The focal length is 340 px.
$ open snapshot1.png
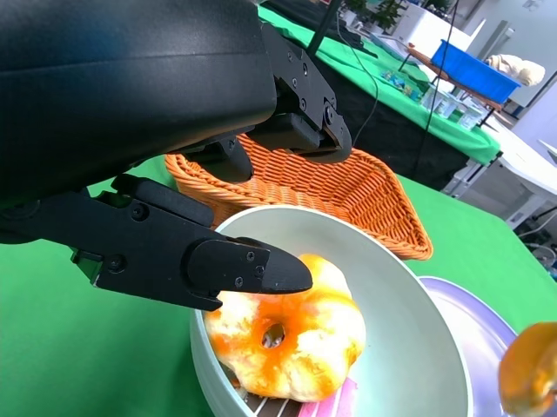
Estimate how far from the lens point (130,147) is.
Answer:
72mm
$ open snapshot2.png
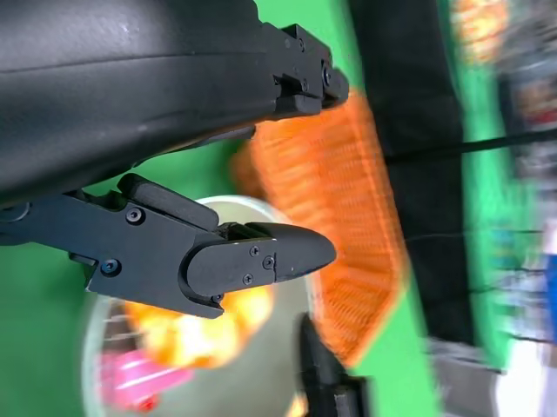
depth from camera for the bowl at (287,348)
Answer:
328mm
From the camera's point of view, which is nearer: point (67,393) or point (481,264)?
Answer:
point (67,393)
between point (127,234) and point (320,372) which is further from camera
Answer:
point (320,372)
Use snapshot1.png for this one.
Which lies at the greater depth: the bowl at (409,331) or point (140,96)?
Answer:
the bowl at (409,331)
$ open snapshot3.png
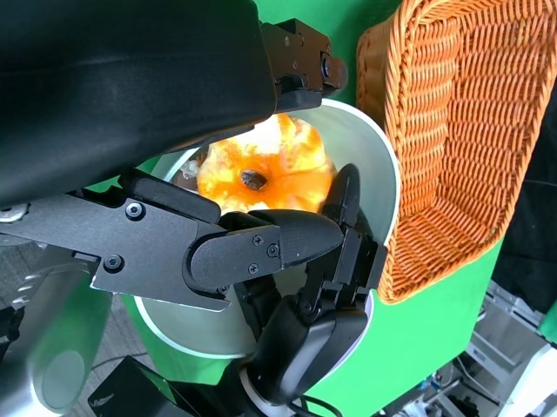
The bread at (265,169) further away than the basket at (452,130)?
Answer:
no
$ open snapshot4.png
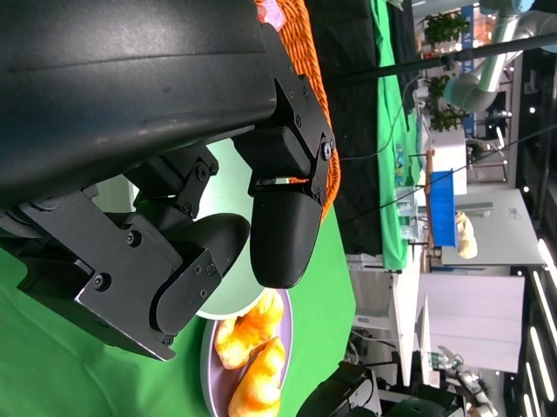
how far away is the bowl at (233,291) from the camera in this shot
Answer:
313mm
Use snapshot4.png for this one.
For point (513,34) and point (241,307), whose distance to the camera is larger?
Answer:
point (513,34)
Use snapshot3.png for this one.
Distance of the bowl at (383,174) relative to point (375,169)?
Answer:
8mm
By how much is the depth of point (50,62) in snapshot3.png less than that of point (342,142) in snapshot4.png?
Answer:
921mm
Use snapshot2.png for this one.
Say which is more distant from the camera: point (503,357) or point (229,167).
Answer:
point (503,357)
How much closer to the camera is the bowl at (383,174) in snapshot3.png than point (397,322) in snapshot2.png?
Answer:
373mm
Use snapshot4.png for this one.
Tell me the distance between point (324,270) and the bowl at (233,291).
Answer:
397mm
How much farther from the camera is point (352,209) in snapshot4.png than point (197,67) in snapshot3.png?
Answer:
998mm
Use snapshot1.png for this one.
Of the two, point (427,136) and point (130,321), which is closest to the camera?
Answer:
point (130,321)
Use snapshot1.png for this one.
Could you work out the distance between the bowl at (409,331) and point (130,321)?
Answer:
224mm
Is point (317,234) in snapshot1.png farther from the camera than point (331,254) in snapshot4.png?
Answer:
no
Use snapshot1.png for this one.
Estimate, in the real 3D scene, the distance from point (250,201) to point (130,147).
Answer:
218mm
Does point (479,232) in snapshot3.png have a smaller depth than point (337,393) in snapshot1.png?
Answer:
no
